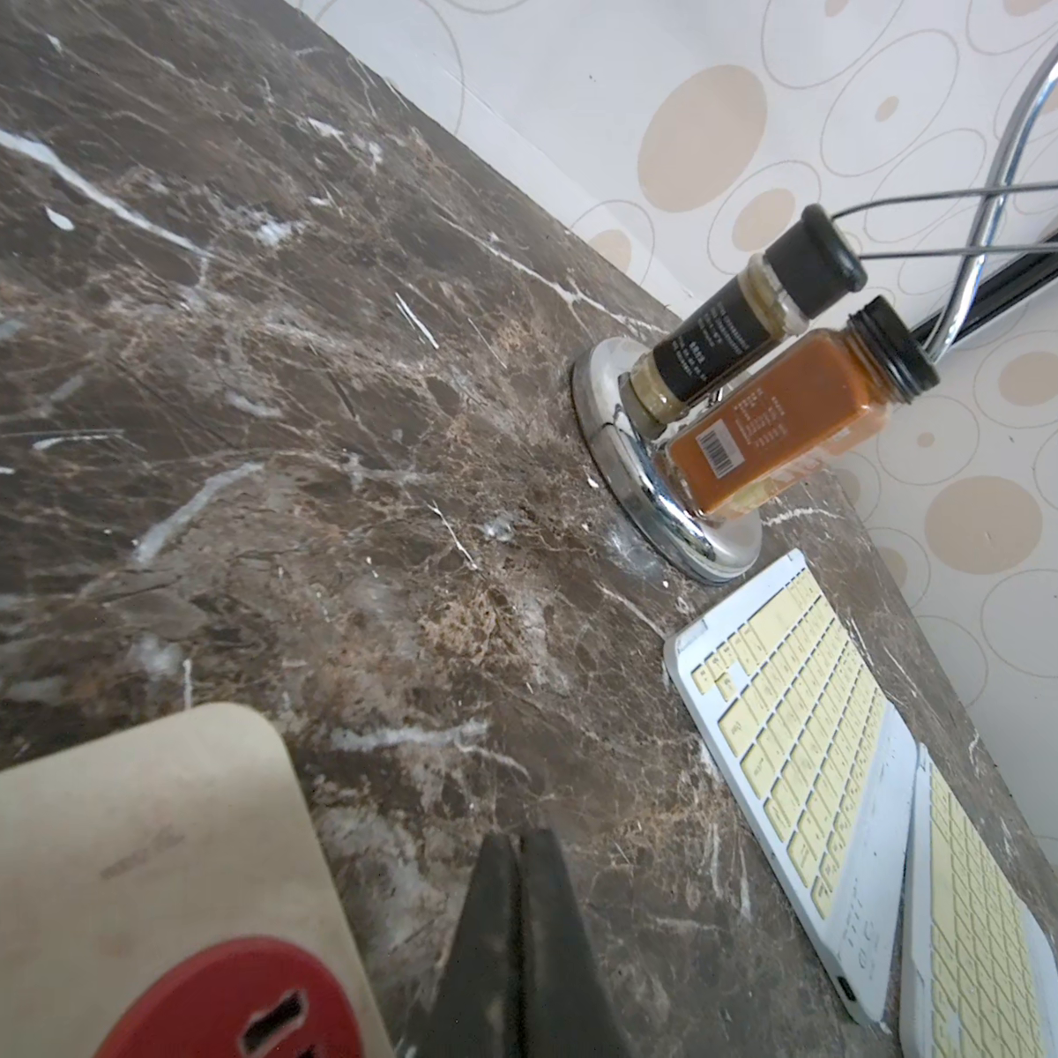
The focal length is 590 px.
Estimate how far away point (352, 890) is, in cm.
12.2
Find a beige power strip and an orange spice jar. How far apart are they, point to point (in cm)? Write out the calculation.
Beige power strip: pixel (136, 850), depth ≈ 7.8 cm
Orange spice jar: pixel (812, 406), depth ≈ 24.7 cm
Gap in the image plane ≈ 19.5 cm
Depth gap = 24.7 - 7.8 = 16.9 cm
Distance = √(gap in the image plane² + depth gap²) = √(19.5² + 16.9²) = 25.8 cm
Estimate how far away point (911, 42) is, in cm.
44.3
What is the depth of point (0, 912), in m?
0.067
